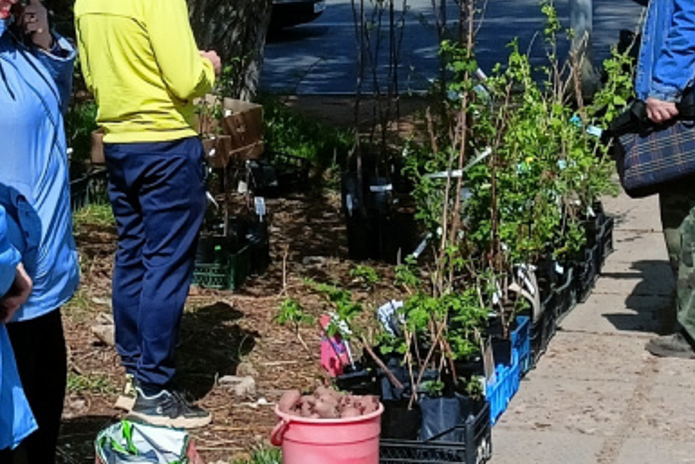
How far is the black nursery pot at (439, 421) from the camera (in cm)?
513.7
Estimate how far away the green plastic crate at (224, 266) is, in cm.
764.5
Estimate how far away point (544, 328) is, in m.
6.46
